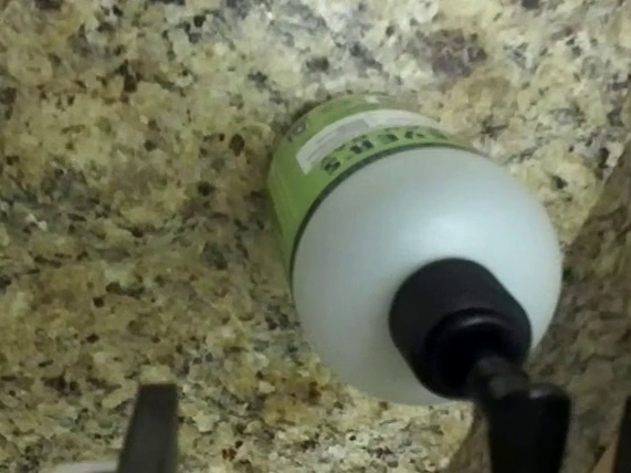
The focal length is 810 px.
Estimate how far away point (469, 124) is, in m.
0.296
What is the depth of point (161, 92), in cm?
28.7
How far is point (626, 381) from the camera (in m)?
0.262
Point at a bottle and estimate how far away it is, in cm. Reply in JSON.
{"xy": [419, 246], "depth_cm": 18.2}
